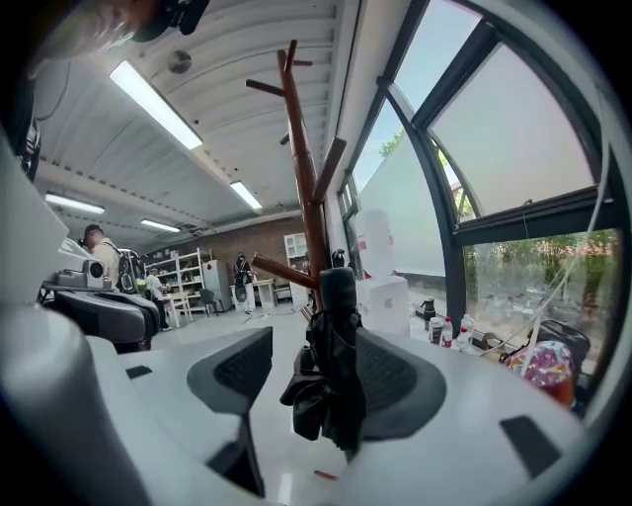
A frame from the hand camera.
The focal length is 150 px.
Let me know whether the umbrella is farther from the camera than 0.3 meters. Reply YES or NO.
NO.
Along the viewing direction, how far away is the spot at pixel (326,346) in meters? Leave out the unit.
0.15
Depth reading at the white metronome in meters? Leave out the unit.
White metronome not found.
